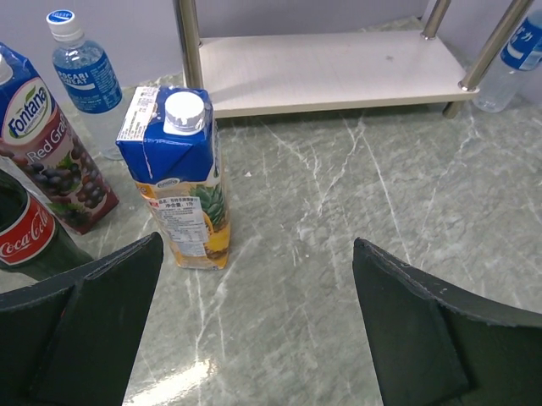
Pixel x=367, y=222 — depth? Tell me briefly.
Pixel x=367, y=222 has a depth from the camera of 48.2cm.
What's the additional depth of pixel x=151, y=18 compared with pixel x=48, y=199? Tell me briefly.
Pixel x=151, y=18 is farther from the camera than pixel x=48, y=199 by 17.6cm.
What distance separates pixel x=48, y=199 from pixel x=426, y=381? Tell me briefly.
Pixel x=48, y=199 and pixel x=426, y=381 sit about 42.1cm from each other.
